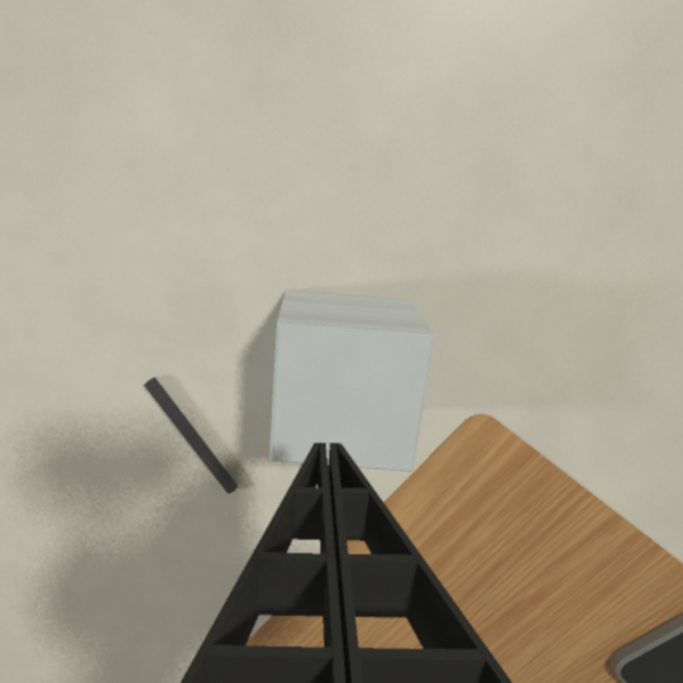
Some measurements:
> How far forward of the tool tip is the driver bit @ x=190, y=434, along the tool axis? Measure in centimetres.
Roughly 8.7 centimetres ahead of the tips.
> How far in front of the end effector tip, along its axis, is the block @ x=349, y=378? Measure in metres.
Still 0.044 metres.
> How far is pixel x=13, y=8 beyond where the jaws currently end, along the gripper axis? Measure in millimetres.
122 millimetres forward.
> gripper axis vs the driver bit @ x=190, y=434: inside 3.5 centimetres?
no
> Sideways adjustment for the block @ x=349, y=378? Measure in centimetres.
Something like 1.0 centimetres right.
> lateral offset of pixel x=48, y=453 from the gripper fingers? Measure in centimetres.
13.6 centimetres left, approximately.
